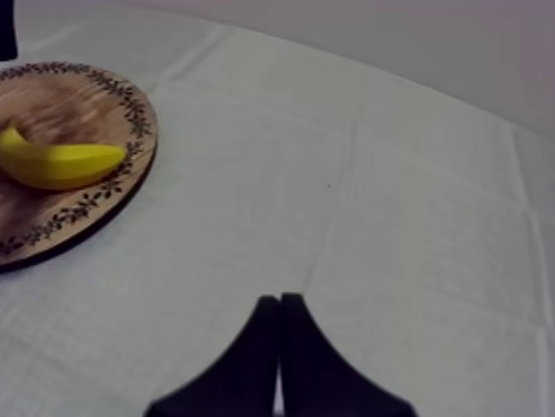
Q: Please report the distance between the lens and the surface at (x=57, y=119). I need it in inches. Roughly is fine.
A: 15 in
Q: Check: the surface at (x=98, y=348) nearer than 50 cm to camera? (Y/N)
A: Y
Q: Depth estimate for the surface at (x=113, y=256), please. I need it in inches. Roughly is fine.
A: 12 in
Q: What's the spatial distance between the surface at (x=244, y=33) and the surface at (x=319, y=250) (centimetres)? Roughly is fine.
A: 39 cm
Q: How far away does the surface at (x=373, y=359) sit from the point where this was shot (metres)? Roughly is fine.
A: 0.28 m
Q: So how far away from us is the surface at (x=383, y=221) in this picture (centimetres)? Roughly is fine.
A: 38 cm
